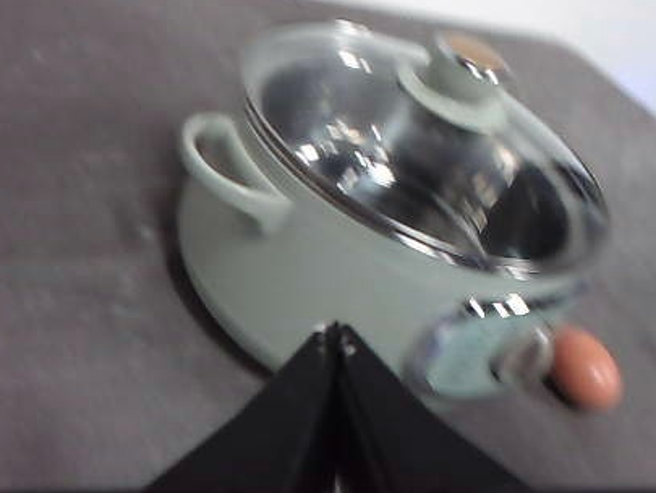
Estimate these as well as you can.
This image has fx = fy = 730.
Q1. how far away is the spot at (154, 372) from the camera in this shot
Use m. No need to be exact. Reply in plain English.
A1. The depth of the spot at (154, 372) is 0.41 meters.

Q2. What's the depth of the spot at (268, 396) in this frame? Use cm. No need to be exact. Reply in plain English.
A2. The spot at (268, 396) has a depth from the camera of 10 centimeters.

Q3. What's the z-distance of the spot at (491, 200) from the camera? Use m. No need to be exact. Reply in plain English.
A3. Measured from the camera, the spot at (491, 200) is 0.52 meters away.

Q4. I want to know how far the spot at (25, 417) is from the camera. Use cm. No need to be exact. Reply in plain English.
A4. The spot at (25, 417) is at a depth of 36 centimeters.

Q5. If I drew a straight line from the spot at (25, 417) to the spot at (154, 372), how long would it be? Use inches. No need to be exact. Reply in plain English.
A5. The distance of the spot at (25, 417) from the spot at (154, 372) is about 3 inches.

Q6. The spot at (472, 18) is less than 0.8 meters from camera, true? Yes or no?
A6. No.

